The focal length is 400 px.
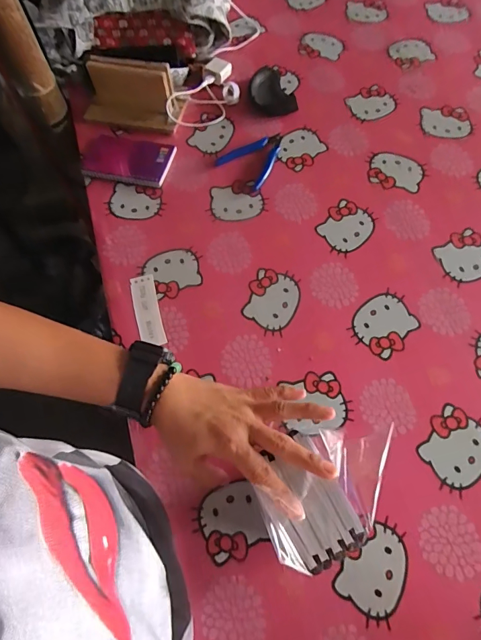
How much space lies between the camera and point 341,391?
1.577 ft

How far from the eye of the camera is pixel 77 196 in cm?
159.6

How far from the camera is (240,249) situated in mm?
562

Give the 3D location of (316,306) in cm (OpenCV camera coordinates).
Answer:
(10.1, -1.7, 53.1)

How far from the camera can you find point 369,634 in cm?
38.8

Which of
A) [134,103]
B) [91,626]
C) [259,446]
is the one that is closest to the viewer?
[91,626]

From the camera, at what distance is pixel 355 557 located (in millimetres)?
411

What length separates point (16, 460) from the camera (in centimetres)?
22.0

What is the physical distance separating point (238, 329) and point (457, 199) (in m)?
0.38

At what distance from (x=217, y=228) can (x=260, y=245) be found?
0.07 meters

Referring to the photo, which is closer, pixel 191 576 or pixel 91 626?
pixel 91 626

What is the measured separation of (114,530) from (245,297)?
0.33 meters

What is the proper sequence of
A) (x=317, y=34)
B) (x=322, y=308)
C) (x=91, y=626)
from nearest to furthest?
(x=91, y=626), (x=322, y=308), (x=317, y=34)

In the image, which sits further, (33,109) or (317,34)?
(317,34)

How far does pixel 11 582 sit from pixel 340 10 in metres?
0.98

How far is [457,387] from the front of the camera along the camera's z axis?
1.567 feet

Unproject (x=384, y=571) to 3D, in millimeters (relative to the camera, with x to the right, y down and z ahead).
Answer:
(147, 257, 407)

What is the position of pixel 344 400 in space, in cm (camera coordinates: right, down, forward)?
(12.4, 9.6, 47.7)

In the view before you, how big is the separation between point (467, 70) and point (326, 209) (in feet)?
1.32

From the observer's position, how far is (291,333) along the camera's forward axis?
1.686 ft

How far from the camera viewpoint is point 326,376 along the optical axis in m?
0.49

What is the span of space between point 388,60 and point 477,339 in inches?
21.14
